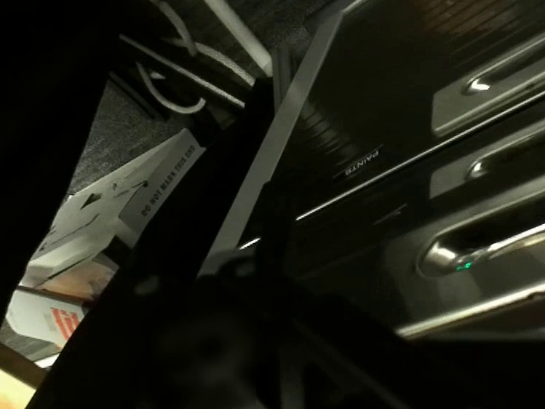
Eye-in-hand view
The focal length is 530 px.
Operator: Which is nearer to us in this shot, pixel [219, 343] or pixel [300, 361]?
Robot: Pixel [300, 361].
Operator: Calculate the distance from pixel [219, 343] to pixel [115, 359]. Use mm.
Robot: 30 mm.
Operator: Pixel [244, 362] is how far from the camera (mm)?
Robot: 118 mm.
